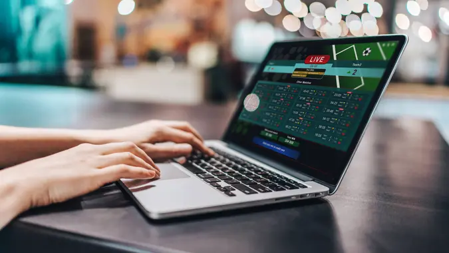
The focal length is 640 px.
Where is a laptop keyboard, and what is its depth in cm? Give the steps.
Pixel: (237, 174)
Edge pixels: (183, 164), (306, 186)
Span in the image = √((306 − 183)² + (186 − 164)²) = 125 px
Physical span ≈ 15.2 cm
Depth = focal length × physical span / span in the image = 640 × 15.2 / 125 = 77.8 cm
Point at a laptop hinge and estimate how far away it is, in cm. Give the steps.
Pixel: (271, 163)
Edge pixels: (227, 144), (312, 180)
Span in the image = √((312 − 227)² + (180 − 144)²) = 92 px
Physical span ≈ 12.1 cm
Depth = focal length × physical span / span in the image = 640 × 12.1 / 92 = 84.2 cm
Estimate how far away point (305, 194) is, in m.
0.718
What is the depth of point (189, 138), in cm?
91.2
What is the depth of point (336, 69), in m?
0.830
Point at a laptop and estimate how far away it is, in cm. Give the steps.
Pixel: (283, 130)
Edge pixels: (153, 218), (406, 40)
Span in the image = √((406 − 153)² + (218 − 40)²) = 309 px
Physical span ≈ 39.0 cm
Depth = focal length × physical span / span in the image = 640 × 39.0 / 309 = 80.8 cm
